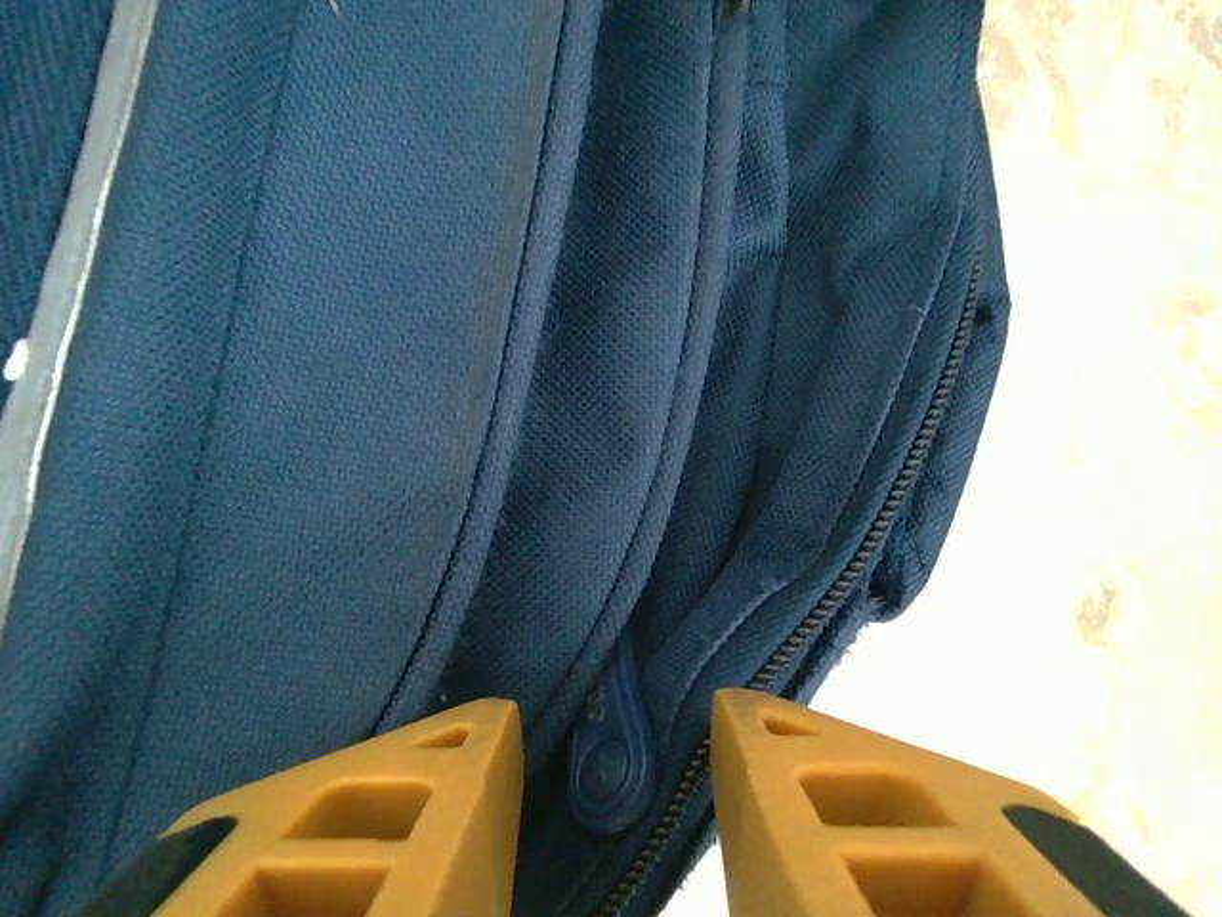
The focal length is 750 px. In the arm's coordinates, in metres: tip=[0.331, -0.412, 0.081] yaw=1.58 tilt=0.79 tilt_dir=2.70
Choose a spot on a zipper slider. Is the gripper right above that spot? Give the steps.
Zipper slider: at (613, 759)
Where the gripper would land: (572, 715)
Offset right in the image ≈ 0.005 m
Offset up in the image ≈ -0.006 m
Image right, in the arm's axes = (cos(yaw), sin(yaw)) = (cos(1.58), sin(1.58)) = (-0.009, 1.000)
Image up, in the arm's axes = (-sin(yaw), cos(yaw)) = (-1.000, -0.009)
Move = offset right * image right + offset up * image up = 0.005 * (-0.009, 1.000) + (-0.006) * (-1.000, -0.009) = (0.006, 0.005) m
Target = tip + move = (0.331, -0.412) + (0.006, 0.005) = (0.337, -0.407) m
Distance to move = sqrt(0.006^2 + 0.005^2) = 0.008 m
Lined up (within 0.02 m)? 0.008 < 0.02, so yes
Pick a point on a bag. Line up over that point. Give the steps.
Bag: at (531, 352)
Where the gripper would land: (572, 715)
Offset right in the image ≈ -0.012 m
Offset up in the image ≈ 0.048 m
Image right, in the arm's axes = (cos(yaw), sin(yaw)) = (cos(1.58), sin(1.58)) = (-0.009, 1.000)
Image up, in the arm's axes = (-sin(yaw), cos(yaw)) = (-1.000, -0.009)
Move = offset right * image right + offset up * image up = -0.012 * (-0.009, 1.000) + 0.048 * (-1.000, -0.009) = (-0.048, -0.012) m
Target = tip + move = (0.331, -0.412) + (-0.048, -0.012) = (0.283, -0.424) m
Distance to move = sqrt((-0.048)^2 + (-0.012)^2) = 0.049 m
Already lined up (within 0.02 m)? 0.049 >= 0.02, so no
